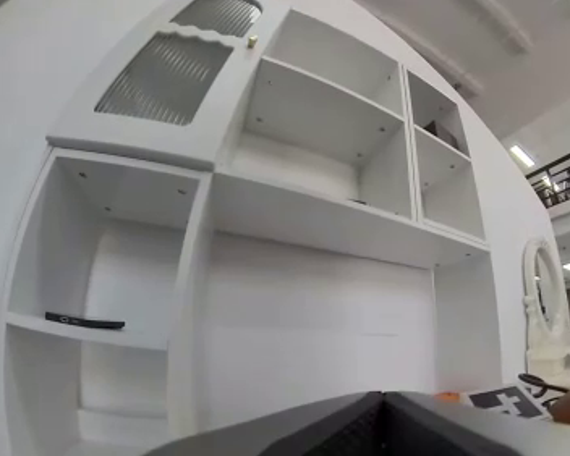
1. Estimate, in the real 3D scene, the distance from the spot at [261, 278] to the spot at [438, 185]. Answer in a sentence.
The estimated distance from the spot at [438, 185] to the spot at [261, 278] is 0.652 meters.
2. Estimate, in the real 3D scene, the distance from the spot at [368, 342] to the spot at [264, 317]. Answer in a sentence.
The estimated distance from the spot at [264, 317] to the spot at [368, 342] is 0.278 meters.
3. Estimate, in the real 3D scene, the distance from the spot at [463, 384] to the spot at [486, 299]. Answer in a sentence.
The estimated distance from the spot at [486, 299] to the spot at [463, 384] is 0.255 meters.
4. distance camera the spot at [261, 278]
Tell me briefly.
The depth of the spot at [261, 278] is 0.573 meters.
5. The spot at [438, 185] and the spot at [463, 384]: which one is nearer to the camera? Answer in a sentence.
Of the spot at [438, 185] and the spot at [463, 384], the shallower in depth is the spot at [463, 384].
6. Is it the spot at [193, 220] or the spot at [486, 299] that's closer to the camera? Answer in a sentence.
Between the spot at [193, 220] and the spot at [486, 299], the lens is nearest to the spot at [193, 220].
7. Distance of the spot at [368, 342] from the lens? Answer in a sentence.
As far as I can tell, the spot at [368, 342] is 0.563 meters from the camera.
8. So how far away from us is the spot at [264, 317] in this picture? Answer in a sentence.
The distance between the lens and the spot at [264, 317] is 0.539 meters.
